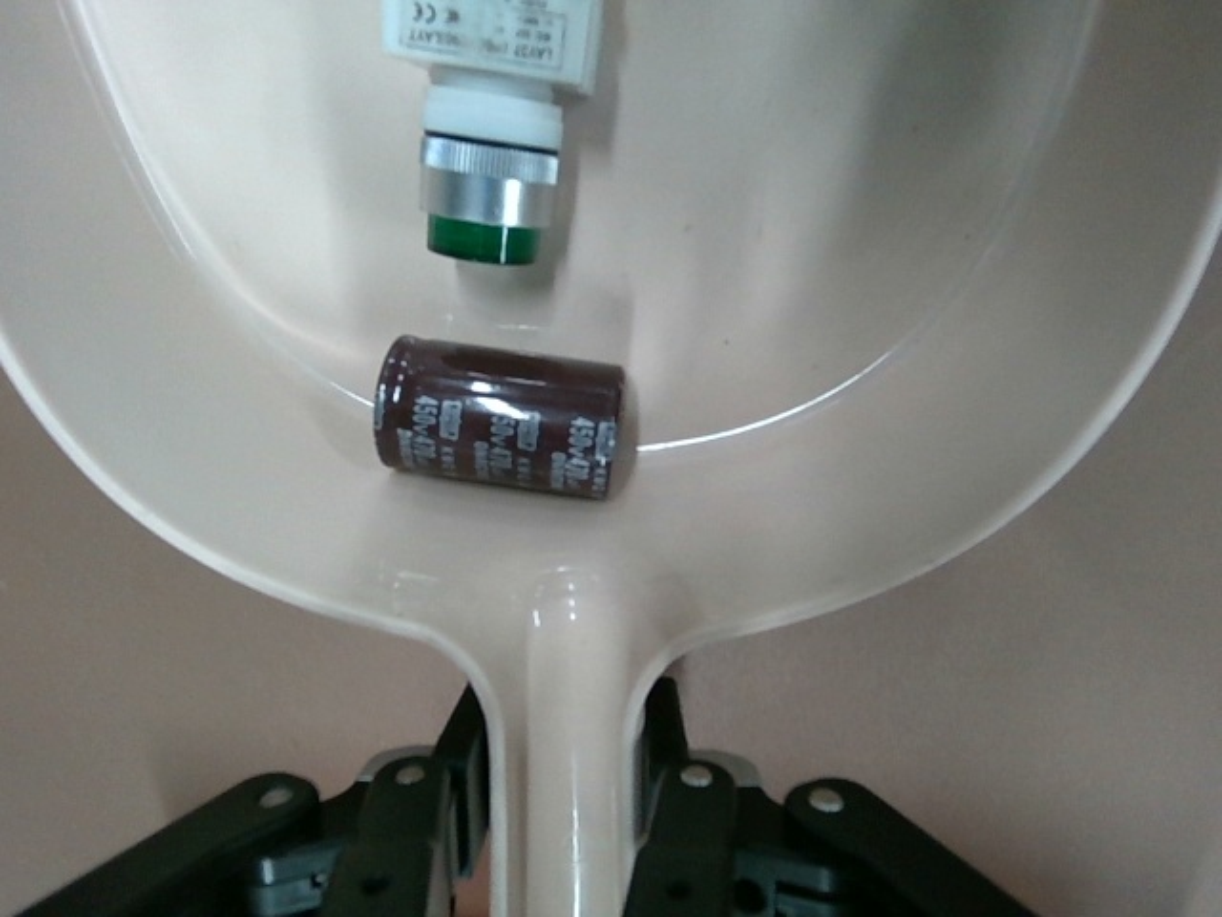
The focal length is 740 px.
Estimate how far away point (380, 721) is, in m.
0.228
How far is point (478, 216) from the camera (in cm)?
14.5
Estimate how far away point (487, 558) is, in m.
0.151
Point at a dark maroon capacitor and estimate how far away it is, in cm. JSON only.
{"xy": [464, 411], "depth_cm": 15.4}
